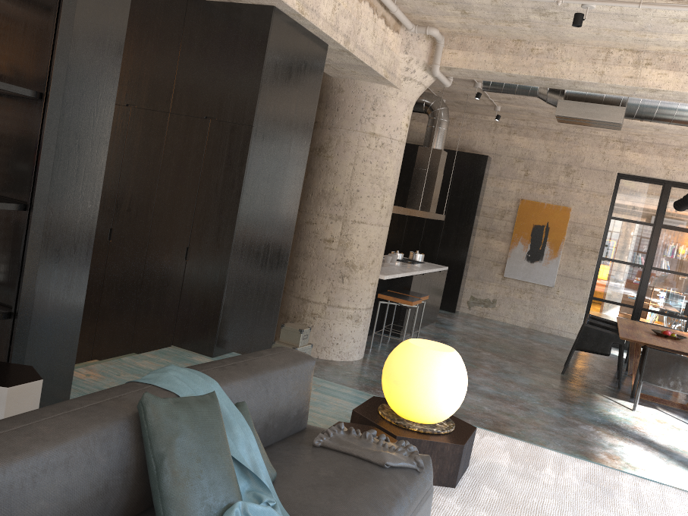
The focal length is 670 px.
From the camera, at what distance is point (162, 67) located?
5061 millimetres

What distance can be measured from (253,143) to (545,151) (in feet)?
29.4

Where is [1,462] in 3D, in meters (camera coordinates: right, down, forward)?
(-0.73, 0.43, 1.41)

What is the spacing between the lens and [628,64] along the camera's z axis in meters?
6.44

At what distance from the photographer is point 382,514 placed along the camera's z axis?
2226 millimetres

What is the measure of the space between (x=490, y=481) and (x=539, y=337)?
28.6 feet

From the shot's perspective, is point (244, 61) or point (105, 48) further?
point (244, 61)

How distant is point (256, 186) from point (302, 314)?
2.67m

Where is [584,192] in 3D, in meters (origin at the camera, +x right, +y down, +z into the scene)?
(4.37, -1.19, 12.34)

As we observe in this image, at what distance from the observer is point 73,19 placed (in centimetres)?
303

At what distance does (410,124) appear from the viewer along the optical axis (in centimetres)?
1349

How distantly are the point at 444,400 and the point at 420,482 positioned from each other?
88 cm

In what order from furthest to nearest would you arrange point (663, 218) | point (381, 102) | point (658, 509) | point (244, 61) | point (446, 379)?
1. point (663, 218)
2. point (381, 102)
3. point (244, 61)
4. point (658, 509)
5. point (446, 379)

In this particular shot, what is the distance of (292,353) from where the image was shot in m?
2.77

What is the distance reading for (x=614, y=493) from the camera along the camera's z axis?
3811 mm

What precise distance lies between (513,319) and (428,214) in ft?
12.1

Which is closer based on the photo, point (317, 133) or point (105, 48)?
point (105, 48)

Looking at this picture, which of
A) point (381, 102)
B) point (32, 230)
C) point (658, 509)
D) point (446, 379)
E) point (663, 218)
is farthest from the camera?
point (663, 218)

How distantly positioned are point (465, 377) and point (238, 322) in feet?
7.22

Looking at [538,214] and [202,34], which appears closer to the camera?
[202,34]

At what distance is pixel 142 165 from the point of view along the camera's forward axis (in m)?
5.15

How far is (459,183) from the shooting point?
41.8 feet

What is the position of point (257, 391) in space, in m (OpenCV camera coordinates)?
(-0.31, 0.48, 2.40)
